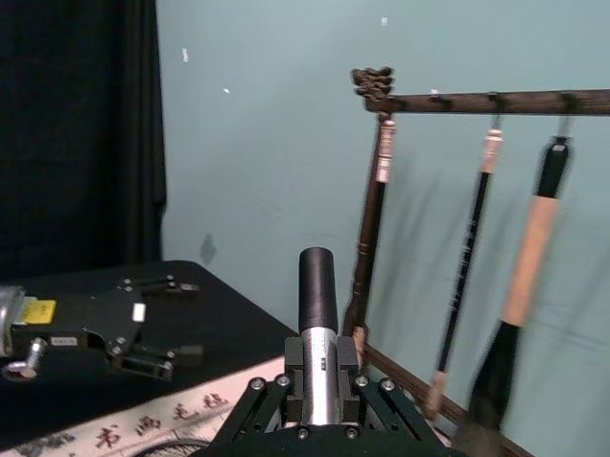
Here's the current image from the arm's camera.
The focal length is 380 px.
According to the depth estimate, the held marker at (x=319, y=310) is six inches from the camera.
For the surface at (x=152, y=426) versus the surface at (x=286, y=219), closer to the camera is the surface at (x=152, y=426).
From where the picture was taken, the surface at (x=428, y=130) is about sixteen inches away.
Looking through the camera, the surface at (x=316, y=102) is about twenty-one inches away.
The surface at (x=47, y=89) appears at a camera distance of thirty inches.
